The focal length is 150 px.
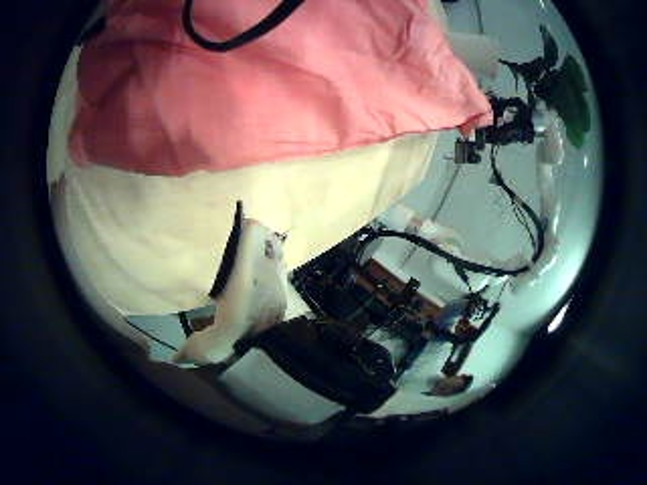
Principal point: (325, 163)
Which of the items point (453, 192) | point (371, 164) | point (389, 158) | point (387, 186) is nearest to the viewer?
point (371, 164)

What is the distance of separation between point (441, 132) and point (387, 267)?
146.6 cm

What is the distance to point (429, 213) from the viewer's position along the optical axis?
1.12 meters

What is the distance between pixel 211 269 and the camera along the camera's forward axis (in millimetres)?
131

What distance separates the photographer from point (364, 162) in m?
0.26

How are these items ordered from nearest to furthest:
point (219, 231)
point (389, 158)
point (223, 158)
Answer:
point (223, 158), point (219, 231), point (389, 158)

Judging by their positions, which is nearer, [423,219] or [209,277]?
[209,277]

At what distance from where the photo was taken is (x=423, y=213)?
3.812 ft

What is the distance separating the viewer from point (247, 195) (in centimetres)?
13.8

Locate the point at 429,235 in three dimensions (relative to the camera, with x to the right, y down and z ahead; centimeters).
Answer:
(32.1, 22.2, 38.8)

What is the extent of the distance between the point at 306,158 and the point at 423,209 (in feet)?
4.52

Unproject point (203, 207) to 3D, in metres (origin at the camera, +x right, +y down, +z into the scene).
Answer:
(-0.109, 0.039, 0.110)

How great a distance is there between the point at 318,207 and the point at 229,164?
0.486 feet

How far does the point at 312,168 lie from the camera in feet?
0.60

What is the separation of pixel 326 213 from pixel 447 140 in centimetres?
115.1

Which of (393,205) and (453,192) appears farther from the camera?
(453,192)

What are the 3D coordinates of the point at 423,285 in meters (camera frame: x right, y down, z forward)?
(1.069, 1.339, 1.182)

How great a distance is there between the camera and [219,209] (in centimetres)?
12.2

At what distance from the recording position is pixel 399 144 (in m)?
0.33

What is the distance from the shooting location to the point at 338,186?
232 millimetres

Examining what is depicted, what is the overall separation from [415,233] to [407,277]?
4.708ft

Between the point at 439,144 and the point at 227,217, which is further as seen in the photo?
the point at 439,144

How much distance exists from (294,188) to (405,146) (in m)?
0.31
